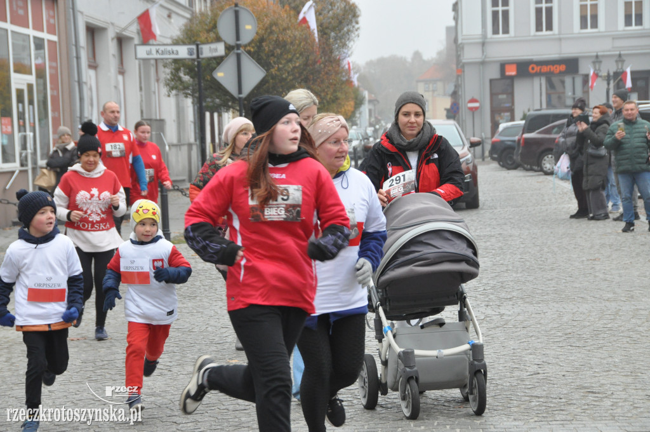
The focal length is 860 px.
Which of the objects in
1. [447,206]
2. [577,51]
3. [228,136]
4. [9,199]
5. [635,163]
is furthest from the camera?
[577,51]

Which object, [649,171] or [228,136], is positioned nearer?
[228,136]

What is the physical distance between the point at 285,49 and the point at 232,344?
20.7 meters

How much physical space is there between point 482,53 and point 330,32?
13.3 m

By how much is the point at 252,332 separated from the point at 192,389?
631mm

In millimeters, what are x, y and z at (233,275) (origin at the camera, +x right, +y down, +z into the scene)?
(-399, 260, 3773)

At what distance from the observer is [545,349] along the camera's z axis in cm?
634

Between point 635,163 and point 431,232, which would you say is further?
point 635,163

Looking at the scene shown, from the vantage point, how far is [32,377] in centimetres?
482

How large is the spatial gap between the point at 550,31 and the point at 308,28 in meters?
25.8

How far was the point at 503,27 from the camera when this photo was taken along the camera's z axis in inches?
2028

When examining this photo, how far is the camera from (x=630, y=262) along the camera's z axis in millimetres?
10328

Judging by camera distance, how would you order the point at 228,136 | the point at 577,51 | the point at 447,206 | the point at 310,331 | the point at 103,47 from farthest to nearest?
the point at 577,51, the point at 103,47, the point at 228,136, the point at 447,206, the point at 310,331

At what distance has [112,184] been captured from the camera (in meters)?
7.24

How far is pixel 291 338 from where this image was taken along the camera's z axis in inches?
151

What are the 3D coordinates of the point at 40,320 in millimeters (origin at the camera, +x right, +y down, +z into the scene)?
(-1623, 595, 4914)

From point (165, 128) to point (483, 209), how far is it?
14804mm

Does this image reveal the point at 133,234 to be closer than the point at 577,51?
Yes

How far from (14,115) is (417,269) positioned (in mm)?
14058

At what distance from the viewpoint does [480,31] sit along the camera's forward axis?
168 ft

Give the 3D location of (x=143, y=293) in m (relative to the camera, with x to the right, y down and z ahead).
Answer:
(-1.12, 0.48, 5.31)

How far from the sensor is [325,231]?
3791mm

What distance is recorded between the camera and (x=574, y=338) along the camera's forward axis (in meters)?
6.67
